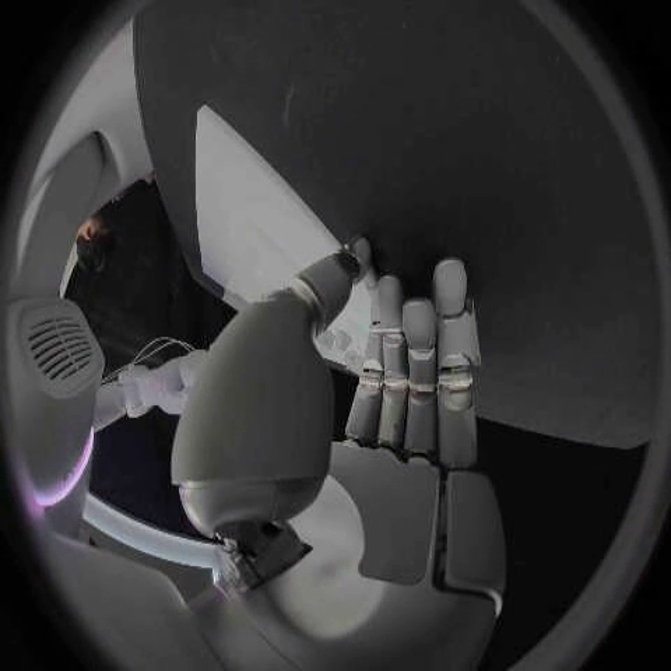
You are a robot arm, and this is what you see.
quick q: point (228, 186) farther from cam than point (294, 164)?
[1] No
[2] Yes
2
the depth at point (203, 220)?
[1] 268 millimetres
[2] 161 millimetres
2
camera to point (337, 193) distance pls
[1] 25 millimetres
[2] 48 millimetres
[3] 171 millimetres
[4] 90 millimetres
4
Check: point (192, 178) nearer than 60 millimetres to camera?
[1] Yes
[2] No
2
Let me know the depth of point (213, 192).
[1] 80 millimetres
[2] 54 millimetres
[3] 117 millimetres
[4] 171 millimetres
3
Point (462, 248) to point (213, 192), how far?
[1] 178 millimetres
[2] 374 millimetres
1
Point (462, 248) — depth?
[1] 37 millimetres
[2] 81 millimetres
2
